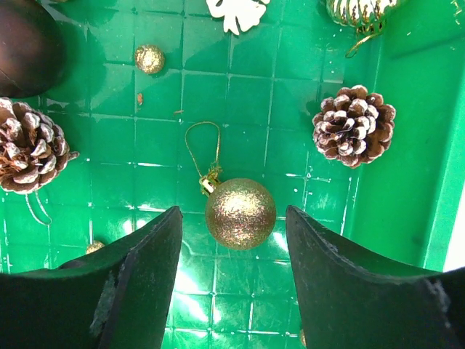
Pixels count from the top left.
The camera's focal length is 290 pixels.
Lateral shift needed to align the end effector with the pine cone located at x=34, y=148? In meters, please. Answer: 0.091 m left, roughly.
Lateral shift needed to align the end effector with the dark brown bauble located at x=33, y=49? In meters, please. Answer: 0.085 m left, roughly.
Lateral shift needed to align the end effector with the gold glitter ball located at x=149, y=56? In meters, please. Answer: 0.042 m left, roughly.
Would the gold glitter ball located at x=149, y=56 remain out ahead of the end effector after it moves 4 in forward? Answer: No.
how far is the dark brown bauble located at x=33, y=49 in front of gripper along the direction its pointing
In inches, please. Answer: Approx. 1.5 in.
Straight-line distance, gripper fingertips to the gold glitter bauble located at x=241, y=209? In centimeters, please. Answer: The gold glitter bauble located at x=241, y=209 is 1.1 cm away.
